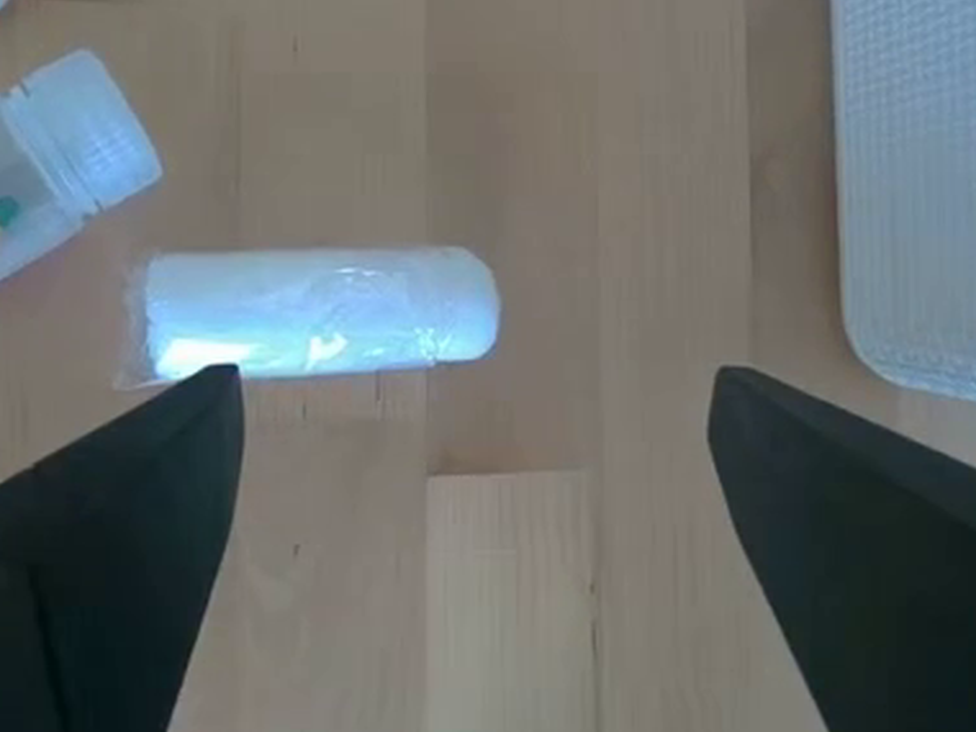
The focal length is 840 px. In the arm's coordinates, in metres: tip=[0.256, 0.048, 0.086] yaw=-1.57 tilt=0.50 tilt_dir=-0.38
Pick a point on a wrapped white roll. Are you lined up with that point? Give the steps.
Wrapped white roll: at (317, 309)
Where the gripper would land: (356, 407)
Offset right in the picture: about -0.012 m
Offset up in the picture: about 0.022 m
Picture right, in the arm's axes = (cos(yaw), sin(yaw)) = (cos(-1.57), sin(-1.57)) = (0.001, -1.000)
Picture up, in the arm's axes = (-sin(yaw), cos(yaw)) = (1.000, 0.001)
Move = offset right * picture right + offset up * picture up = -0.012 * (0.001, -1.000) + 0.022 * (1.000, 0.001) = (0.022, 0.012) m
Goal = tip + move = (0.256, 0.048) + (0.022, 0.012) = (0.278, 0.060) m
Length of the move = sqrt(0.022^2 + 0.012^2) = 0.025 m
Lined up (within 0.02 m)? 0.025 >= 0.02, so no
